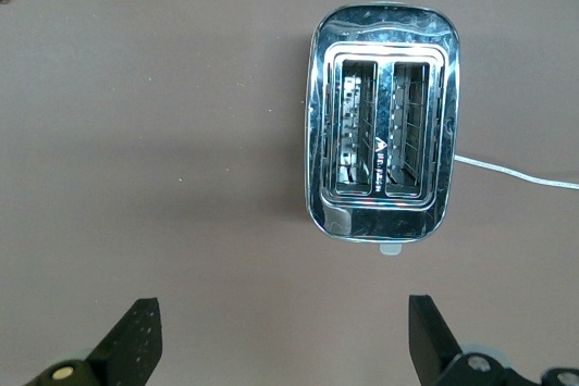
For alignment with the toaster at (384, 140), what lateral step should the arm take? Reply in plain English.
Centering the tool tip on the toaster at (384, 140) calls for a sideways translation of 8.8 cm right.

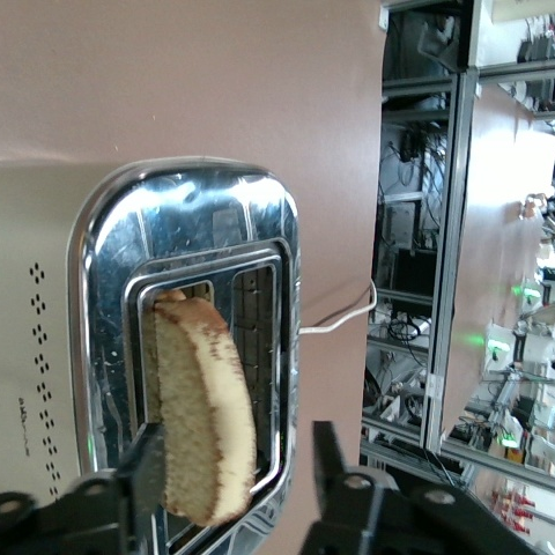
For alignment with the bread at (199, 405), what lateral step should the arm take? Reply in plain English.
Centering the tool tip on the bread at (199, 405) calls for a sideways translation of 1.6 cm left.

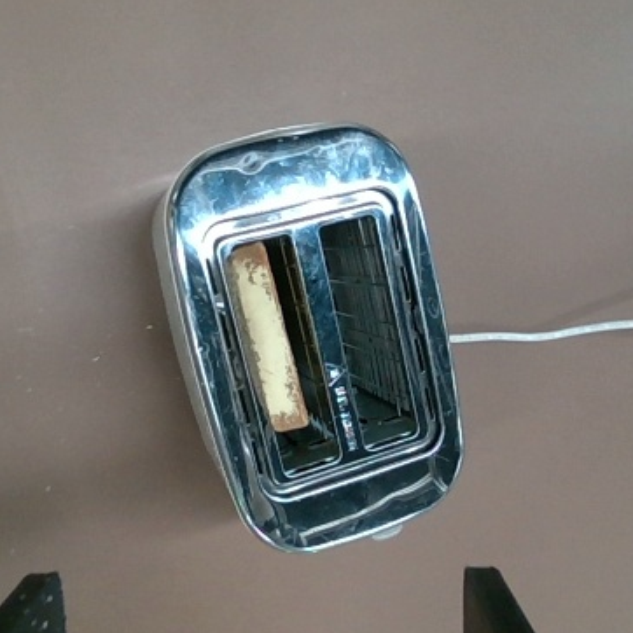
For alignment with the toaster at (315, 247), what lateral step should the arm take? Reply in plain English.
Centering the tool tip on the toaster at (315, 247) calls for a sideways translation of 1.6 cm right.

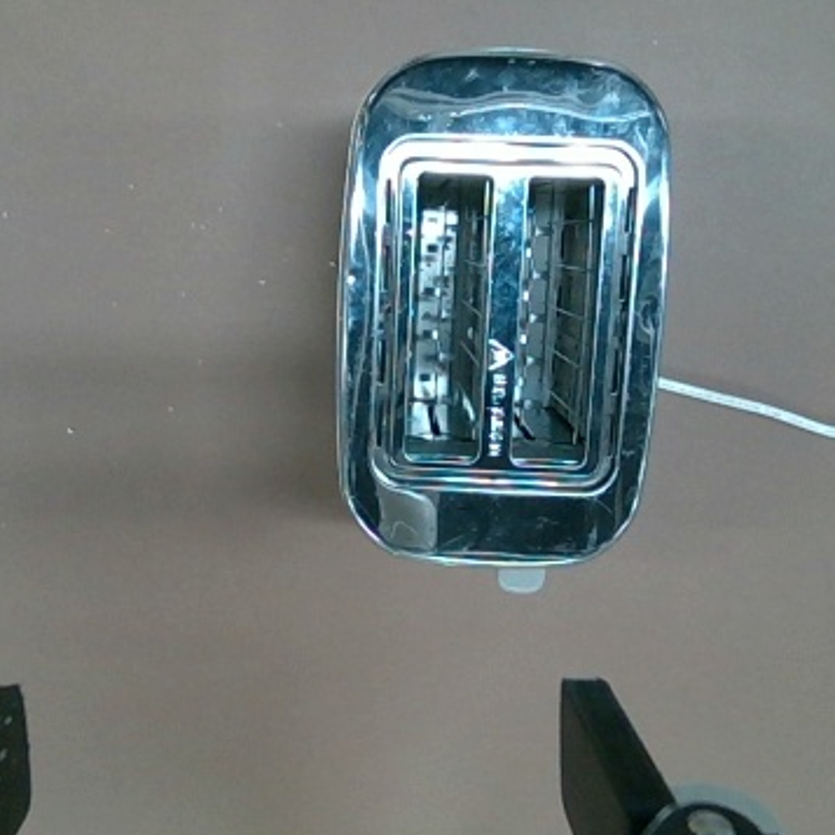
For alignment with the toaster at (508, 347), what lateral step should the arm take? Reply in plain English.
Centering the tool tip on the toaster at (508, 347) calls for a sideways translation of 8.8 cm right.

